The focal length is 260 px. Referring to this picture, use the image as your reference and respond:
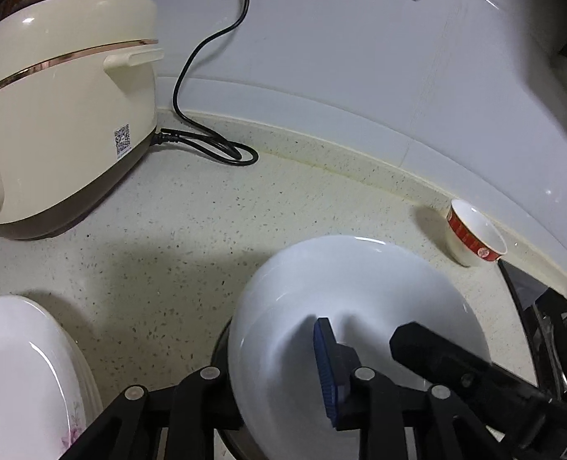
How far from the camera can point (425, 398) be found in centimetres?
5.9

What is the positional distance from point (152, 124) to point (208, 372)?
29.6 cm

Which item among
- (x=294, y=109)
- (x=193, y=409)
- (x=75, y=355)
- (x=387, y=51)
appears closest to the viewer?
(x=193, y=409)

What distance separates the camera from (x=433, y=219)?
0.367 m

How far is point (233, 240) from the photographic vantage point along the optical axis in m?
0.235

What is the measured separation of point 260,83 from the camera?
32.5 centimetres

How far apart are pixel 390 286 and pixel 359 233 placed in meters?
0.159

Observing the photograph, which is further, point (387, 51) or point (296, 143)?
point (296, 143)

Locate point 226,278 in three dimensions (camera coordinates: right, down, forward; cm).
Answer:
(-4.7, 3.9, 20.3)

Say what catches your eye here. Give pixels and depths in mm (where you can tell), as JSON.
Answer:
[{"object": "red-banded white bowl", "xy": [473, 232]}, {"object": "floral plate", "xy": [12, 391]}, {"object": "cream rice cooker", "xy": [54, 135]}, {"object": "plain white bowl", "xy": [355, 300], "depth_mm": 137}, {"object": "clear glass bowl", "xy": [248, 449]}]

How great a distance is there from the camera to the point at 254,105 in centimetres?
34.7

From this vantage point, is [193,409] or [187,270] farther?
[187,270]

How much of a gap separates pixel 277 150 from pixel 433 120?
0.244 meters

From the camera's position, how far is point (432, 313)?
4.63 inches

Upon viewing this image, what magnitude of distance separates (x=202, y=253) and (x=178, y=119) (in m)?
0.258

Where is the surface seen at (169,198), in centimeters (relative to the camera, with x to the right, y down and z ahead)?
(-12.2, -3.6, 25.7)

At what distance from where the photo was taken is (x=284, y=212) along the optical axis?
0.283 m

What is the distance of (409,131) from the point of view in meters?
0.333
